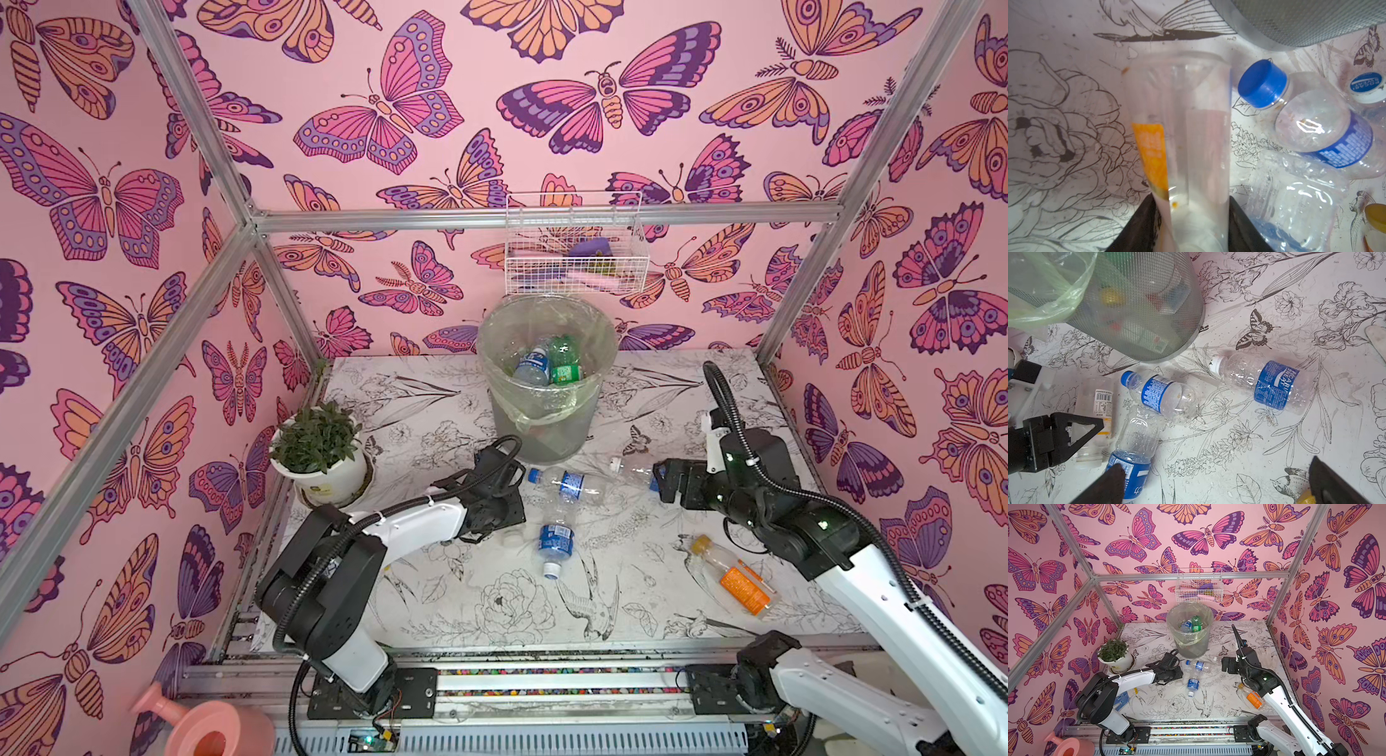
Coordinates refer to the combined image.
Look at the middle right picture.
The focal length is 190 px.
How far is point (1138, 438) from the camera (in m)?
0.300
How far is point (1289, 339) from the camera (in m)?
0.350
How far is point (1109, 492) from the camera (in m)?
0.084
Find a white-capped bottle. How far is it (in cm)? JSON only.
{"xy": [1267, 383], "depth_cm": 27.3}
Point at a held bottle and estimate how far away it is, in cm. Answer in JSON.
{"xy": [1095, 406], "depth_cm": 37.3}
